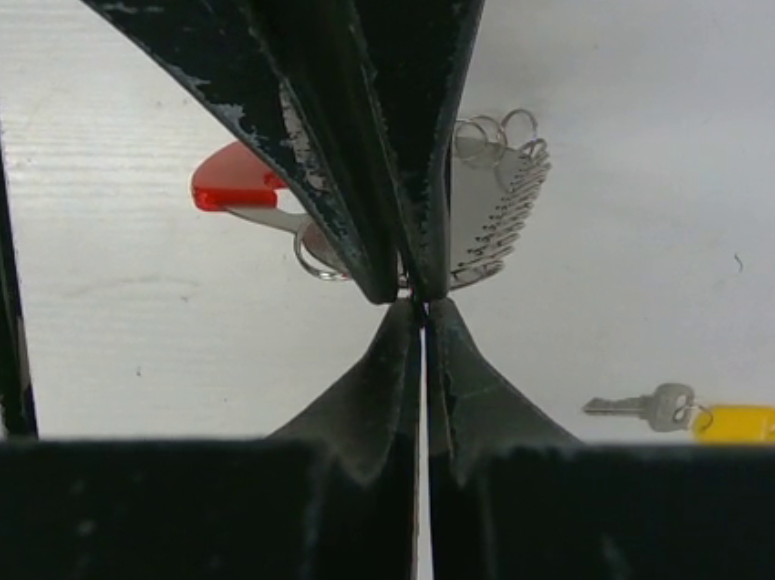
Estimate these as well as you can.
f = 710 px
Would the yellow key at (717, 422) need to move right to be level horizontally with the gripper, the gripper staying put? no
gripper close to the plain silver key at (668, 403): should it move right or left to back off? left
